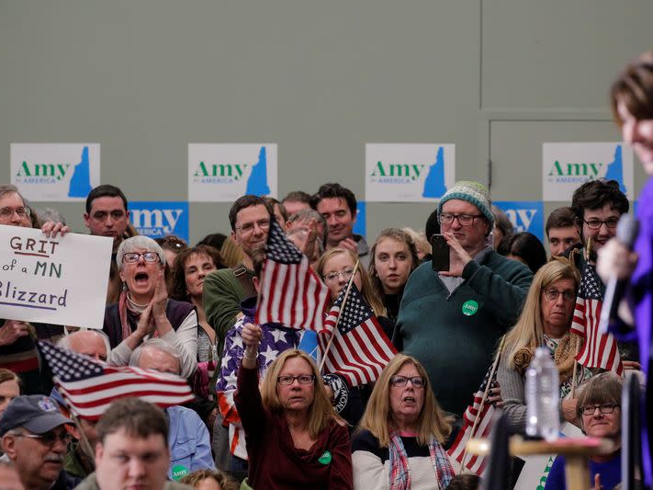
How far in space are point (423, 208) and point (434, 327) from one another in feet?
29.4

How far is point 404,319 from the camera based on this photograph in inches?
563

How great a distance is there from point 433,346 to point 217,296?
5.57 ft

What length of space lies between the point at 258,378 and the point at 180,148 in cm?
995

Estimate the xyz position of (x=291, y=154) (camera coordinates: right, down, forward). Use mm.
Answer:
(-320, -825, 23063)

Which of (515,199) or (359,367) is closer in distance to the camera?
(359,367)

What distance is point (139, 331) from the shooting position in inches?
551

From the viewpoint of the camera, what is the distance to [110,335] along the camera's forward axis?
47.8 ft

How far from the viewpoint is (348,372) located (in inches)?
566

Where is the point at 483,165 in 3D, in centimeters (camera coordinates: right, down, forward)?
(143, -73, 2292)

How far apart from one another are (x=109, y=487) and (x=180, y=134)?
14647 millimetres

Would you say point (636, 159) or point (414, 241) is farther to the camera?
point (636, 159)

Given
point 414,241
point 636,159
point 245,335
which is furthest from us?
point 636,159

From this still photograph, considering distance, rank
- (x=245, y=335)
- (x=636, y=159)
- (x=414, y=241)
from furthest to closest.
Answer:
(x=636, y=159) > (x=414, y=241) > (x=245, y=335)

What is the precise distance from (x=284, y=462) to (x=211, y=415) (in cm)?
156

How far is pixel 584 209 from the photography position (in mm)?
14177

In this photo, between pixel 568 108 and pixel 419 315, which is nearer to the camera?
pixel 419 315

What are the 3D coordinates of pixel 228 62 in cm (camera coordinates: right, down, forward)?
(-91, -168, 2325)

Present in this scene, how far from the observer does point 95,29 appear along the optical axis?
2333cm

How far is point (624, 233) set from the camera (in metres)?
6.49

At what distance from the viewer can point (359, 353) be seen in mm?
14445

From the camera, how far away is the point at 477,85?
75.5 feet

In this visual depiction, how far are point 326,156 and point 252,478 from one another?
33.3ft
